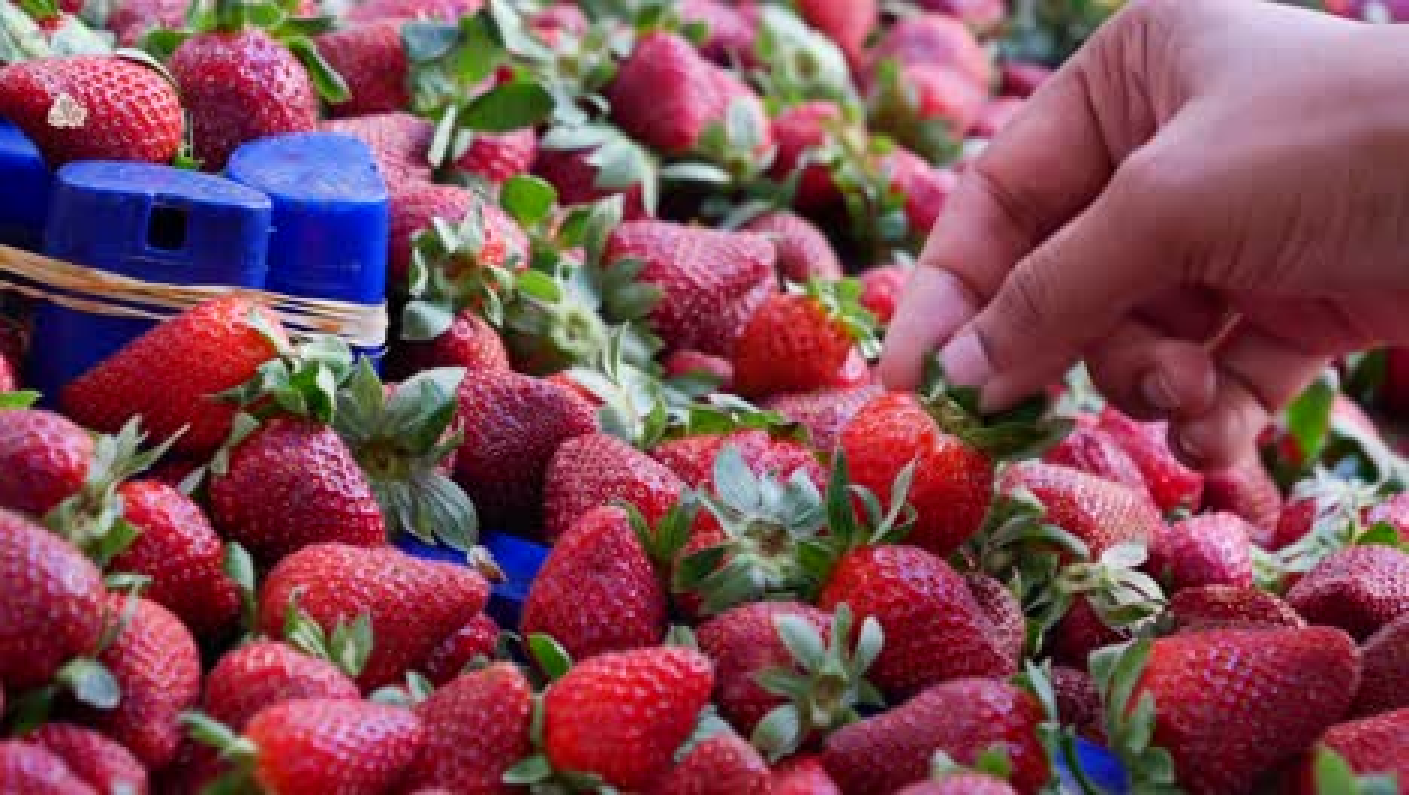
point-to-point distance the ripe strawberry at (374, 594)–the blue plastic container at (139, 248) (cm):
8.9
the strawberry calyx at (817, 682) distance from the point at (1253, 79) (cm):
14.1
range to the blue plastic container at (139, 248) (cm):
58.7
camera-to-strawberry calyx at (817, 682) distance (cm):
54.5
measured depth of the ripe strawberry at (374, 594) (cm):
54.9
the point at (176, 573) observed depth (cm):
54.3
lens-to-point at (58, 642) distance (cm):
50.6
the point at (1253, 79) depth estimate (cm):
57.3
